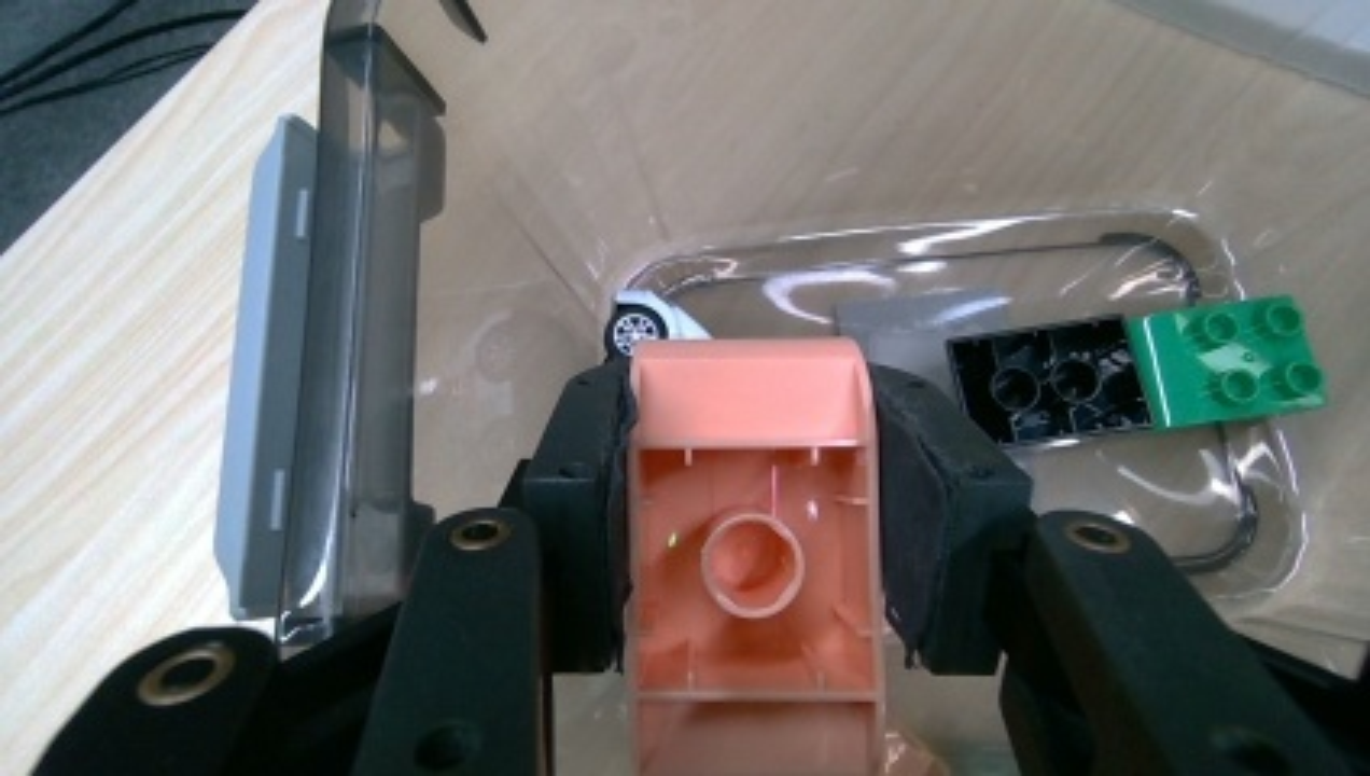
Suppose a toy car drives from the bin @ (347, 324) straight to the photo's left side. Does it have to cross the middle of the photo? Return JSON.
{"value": "no"}
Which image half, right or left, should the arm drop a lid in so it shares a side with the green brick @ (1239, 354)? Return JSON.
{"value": "right"}
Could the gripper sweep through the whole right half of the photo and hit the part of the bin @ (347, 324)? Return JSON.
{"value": "no"}
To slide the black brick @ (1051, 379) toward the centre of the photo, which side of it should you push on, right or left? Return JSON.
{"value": "right"}
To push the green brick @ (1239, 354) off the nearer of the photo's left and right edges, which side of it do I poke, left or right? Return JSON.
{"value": "left"}
